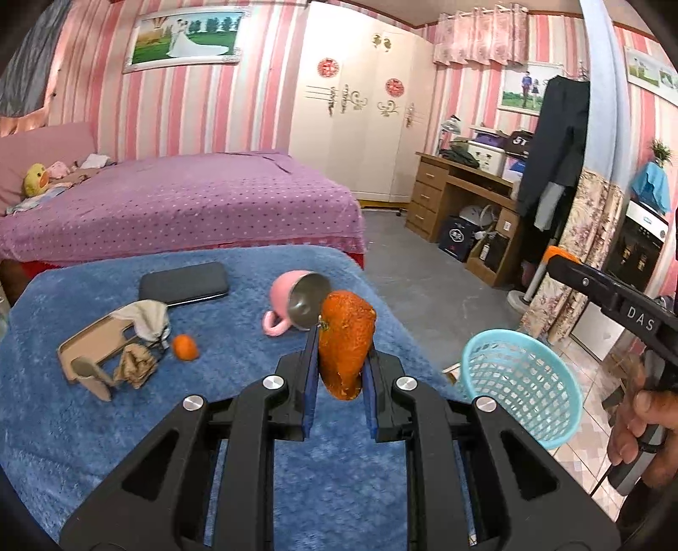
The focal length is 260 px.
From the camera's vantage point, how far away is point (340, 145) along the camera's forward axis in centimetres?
233.1

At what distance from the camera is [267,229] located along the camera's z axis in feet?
3.360

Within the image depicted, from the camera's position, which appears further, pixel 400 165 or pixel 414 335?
pixel 400 165

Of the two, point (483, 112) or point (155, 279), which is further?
point (483, 112)

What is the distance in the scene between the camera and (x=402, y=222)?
2.552 meters

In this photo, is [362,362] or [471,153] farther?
[471,153]

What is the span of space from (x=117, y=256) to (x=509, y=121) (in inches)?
113.90

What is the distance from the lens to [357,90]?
2089mm

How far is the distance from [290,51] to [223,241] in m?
2.503

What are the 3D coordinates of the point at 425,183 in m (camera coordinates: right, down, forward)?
(0.769, -0.771, 2.156)

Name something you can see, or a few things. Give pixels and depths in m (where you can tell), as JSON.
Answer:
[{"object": "wooden desk", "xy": [458, 199], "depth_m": 2.013}, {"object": "tan case", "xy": [91, 352]}, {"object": "tipped pink mug", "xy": [297, 303], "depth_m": 0.347}, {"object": "blue blanket", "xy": [106, 424]}, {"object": "beige cloth", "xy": [146, 318], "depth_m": 0.274}, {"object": "small orange fruit", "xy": [184, 346], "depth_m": 0.267}]

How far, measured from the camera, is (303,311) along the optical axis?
14.00 inches

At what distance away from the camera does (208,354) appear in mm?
285

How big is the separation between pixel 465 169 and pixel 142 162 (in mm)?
2797

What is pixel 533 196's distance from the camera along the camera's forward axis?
115.8 cm

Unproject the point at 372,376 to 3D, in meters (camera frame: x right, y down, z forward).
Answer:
(0.011, 0.035, 0.081)

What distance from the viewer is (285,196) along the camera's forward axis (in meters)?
1.024

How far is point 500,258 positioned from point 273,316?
67.99 inches
